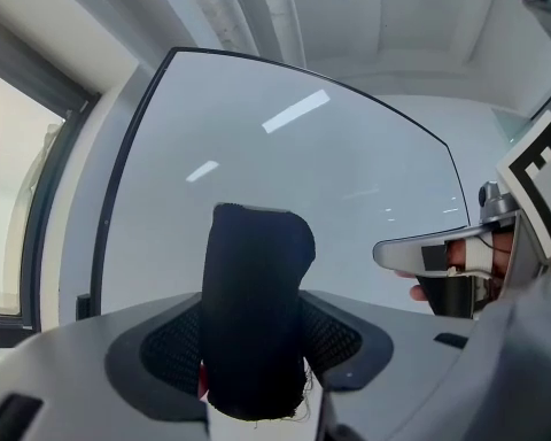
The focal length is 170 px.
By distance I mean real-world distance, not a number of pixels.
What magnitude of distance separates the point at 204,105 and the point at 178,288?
31.9 centimetres

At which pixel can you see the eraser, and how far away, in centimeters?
[258,270], 9.6 centimeters

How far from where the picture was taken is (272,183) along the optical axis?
0.915 feet

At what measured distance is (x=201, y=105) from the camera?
26.6 cm

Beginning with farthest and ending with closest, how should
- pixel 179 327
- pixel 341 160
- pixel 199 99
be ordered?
pixel 341 160, pixel 199 99, pixel 179 327

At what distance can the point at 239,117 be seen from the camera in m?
0.28

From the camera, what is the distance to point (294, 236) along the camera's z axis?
0.344 ft

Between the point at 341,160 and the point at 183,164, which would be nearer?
the point at 183,164

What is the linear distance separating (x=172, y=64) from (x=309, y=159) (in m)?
0.38

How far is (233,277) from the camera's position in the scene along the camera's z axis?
92 mm

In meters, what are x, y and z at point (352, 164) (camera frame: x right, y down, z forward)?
(0.168, -0.117, 0.349)

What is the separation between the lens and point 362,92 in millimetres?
450

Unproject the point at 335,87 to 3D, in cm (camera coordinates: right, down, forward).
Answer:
(18.1, -37.3, 40.7)

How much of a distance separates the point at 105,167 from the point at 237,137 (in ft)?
1.11

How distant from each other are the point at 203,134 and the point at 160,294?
258mm

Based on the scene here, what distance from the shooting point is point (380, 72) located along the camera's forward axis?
1.39 meters

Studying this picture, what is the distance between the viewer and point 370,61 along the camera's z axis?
141.9cm

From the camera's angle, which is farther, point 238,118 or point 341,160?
point 341,160
